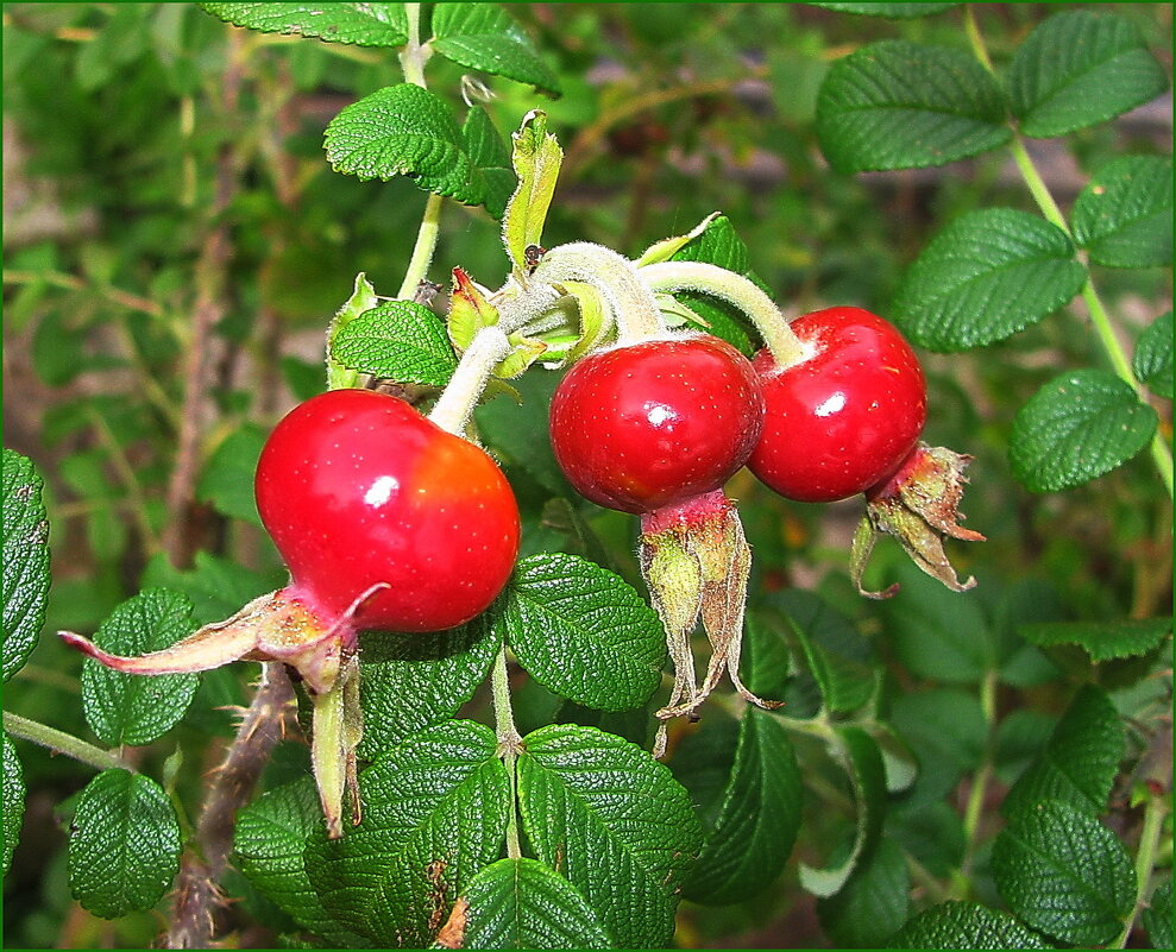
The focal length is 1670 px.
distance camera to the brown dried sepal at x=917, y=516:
18.9 cm
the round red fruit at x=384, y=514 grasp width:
2.6 cm
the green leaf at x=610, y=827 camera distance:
17.3 cm
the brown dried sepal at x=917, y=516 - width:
1.4 cm
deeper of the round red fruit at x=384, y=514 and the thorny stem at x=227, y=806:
the thorny stem
